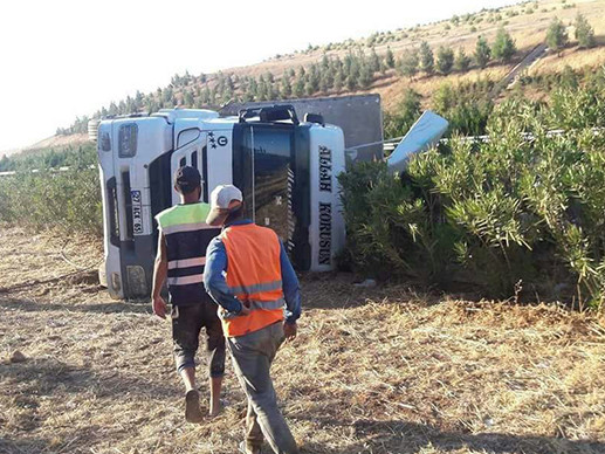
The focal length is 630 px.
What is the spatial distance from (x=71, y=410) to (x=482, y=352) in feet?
10.8

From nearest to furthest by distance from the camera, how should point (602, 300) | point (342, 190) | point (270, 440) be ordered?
point (270, 440)
point (602, 300)
point (342, 190)

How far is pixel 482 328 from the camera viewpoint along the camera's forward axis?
19.1 feet

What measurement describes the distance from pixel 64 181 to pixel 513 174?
1262cm

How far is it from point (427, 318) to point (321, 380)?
1.75 meters

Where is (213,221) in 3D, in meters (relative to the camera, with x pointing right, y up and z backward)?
(-0.52, 0.03, -3.73)

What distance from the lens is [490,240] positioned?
6.01 metres

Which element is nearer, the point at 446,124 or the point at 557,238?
the point at 557,238

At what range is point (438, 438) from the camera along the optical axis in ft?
12.9

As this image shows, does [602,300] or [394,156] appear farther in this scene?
[394,156]

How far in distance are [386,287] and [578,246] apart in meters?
2.68

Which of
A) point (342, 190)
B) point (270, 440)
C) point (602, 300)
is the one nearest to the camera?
point (270, 440)

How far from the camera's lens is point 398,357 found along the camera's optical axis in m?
5.40

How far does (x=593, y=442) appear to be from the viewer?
3622 millimetres

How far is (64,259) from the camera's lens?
12.1m

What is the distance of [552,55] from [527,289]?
35706 mm

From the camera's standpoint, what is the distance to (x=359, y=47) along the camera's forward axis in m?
72.7

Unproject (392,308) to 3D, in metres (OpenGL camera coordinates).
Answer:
(0.97, -0.88, -6.82)

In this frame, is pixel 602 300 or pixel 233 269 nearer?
pixel 233 269

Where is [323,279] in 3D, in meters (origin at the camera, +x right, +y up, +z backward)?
(0.28, -0.68, -8.34)

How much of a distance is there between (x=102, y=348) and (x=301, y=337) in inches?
79.1

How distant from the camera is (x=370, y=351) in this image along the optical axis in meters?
5.62

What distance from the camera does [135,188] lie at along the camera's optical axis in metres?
7.77
